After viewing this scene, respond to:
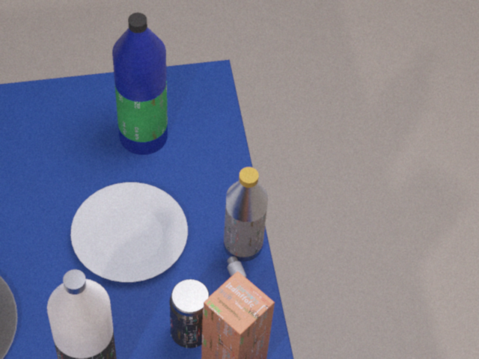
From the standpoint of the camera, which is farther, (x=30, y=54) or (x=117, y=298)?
(x=30, y=54)

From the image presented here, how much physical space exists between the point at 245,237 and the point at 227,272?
87mm

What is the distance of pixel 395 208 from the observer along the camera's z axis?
2815mm

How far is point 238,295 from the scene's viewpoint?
164.6cm

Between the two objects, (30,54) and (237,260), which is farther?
(30,54)

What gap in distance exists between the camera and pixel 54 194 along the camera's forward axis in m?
1.97

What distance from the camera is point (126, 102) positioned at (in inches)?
75.12

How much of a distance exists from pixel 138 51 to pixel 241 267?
39.2cm

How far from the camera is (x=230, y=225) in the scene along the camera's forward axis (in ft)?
6.03

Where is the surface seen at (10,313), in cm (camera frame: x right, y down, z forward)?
(-36.7, 21.5, 182.0)

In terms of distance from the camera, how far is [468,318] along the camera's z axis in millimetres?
2653

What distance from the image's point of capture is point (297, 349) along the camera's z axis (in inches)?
102.01

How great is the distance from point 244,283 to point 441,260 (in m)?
1.18

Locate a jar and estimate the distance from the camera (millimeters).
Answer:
(187, 313), 1718 millimeters

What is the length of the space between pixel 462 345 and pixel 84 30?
4.312 ft

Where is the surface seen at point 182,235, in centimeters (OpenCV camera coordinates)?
(-9.6, 9.6, 191.8)

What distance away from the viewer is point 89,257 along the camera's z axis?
1890mm

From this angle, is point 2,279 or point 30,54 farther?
point 30,54
